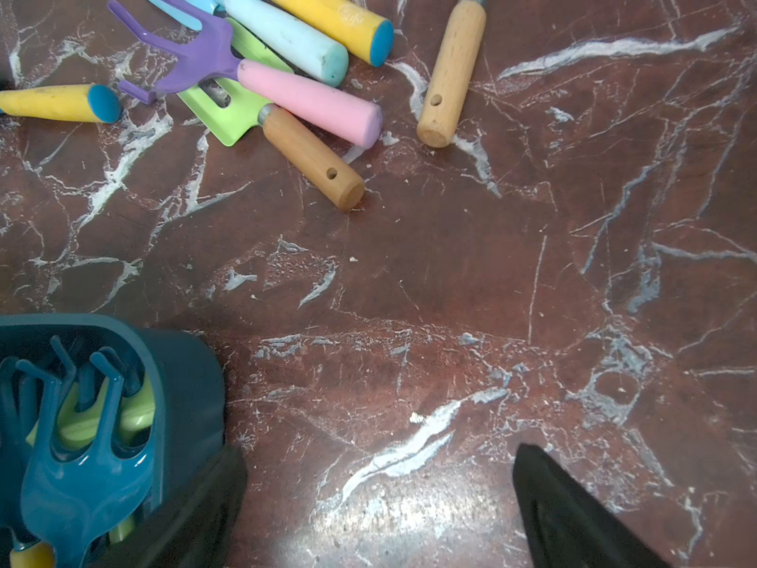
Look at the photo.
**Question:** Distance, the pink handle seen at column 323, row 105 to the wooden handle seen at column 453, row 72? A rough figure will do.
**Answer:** 8 centimetres.

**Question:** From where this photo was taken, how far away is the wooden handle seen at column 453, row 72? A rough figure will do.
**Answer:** 19 centimetres.

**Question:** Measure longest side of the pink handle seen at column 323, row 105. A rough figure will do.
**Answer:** 11 centimetres.

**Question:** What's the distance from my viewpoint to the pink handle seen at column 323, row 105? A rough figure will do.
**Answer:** 20 centimetres.

